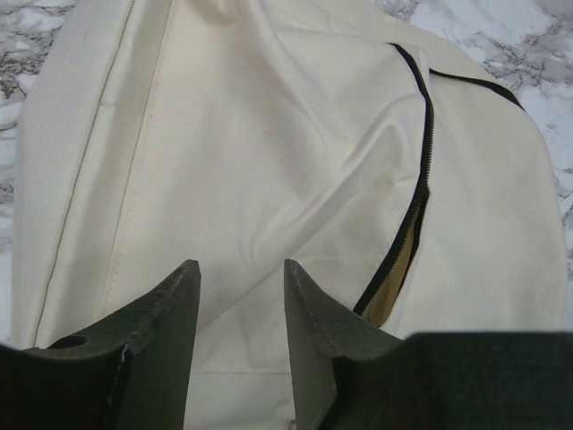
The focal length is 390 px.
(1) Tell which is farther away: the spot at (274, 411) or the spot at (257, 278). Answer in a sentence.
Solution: The spot at (274, 411) sits farther back.
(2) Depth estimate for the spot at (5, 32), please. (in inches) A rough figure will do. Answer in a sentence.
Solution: It's 10 in away.
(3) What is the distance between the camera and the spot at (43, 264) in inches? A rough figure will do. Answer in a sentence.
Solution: I'd say 6 in.
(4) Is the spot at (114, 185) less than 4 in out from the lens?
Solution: no
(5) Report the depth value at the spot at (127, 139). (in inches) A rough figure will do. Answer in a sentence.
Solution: That's 7 in.
